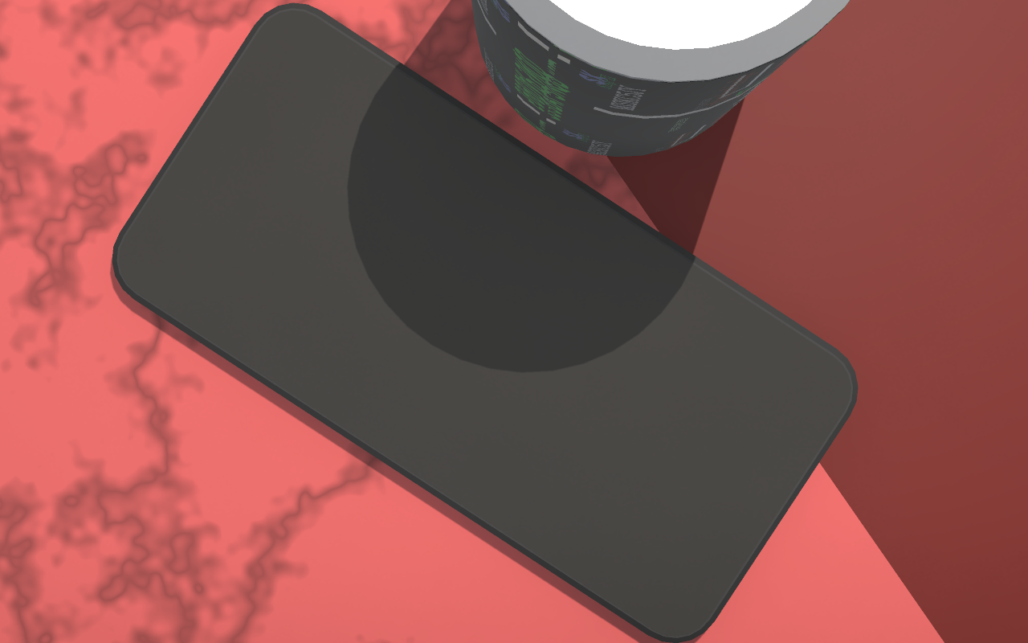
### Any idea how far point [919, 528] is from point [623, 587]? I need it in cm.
7.0

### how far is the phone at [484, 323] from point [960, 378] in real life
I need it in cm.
11.0

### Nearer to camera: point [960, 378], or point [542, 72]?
point [542, 72]

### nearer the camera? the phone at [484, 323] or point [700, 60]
point [700, 60]

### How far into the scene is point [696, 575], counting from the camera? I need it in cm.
32.7

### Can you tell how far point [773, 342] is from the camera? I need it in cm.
32.6

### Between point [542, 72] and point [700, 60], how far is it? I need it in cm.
4.1

